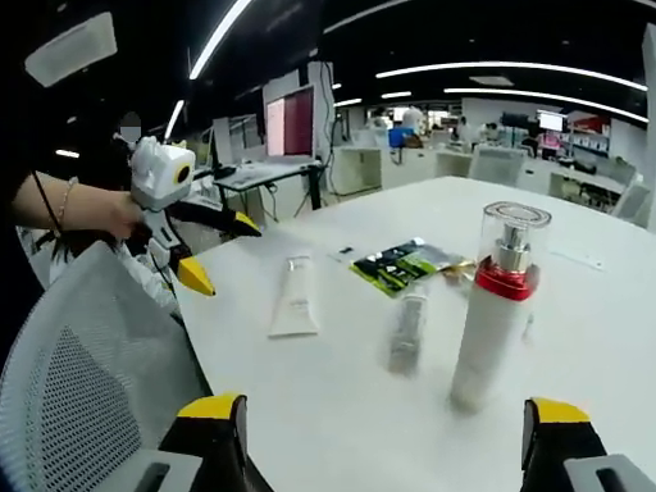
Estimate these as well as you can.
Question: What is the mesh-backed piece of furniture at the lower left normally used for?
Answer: It is a chair, used for sitting on.

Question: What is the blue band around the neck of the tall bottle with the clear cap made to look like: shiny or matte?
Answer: The band is red, not blue, and looks shiny.

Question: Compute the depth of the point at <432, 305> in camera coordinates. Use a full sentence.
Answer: Judging by eye, the point at <432, 305> is 319 millimeters from the camera.

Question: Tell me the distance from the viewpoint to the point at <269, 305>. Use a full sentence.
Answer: The scene depth at the point at <269, 305> is 372 millimeters.

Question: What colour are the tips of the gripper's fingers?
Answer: Yellow

